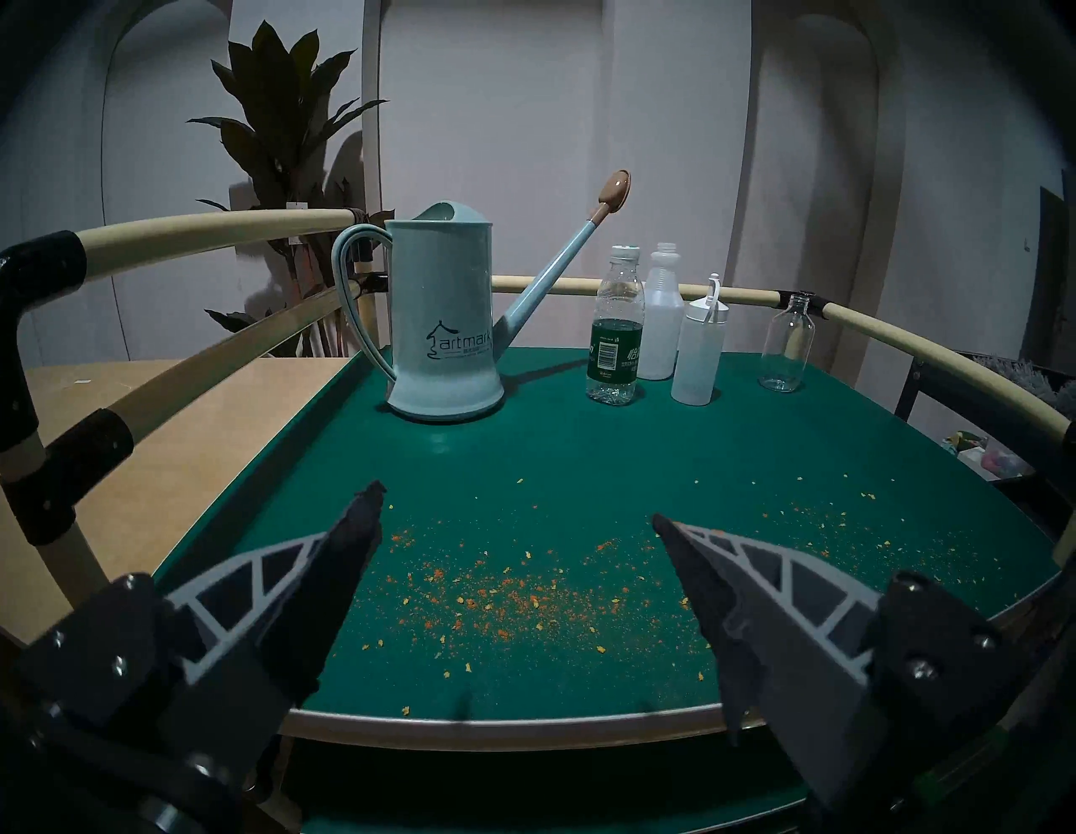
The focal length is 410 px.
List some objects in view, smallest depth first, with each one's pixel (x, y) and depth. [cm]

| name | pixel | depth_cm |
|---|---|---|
| light blue watering can | [447, 345] | 42.0 |
| clear glass bottle | [617, 326] | 46.5 |
| plastic bottle green label | [614, 352] | 47.5 |
| white plastic bottle | [702, 335] | 48.2 |
| clear glass bottle | [790, 333] | 54.1 |
| white squeeze bottle | [664, 303] | 54.8 |
| green potted plant | [280, 91] | 90.9 |

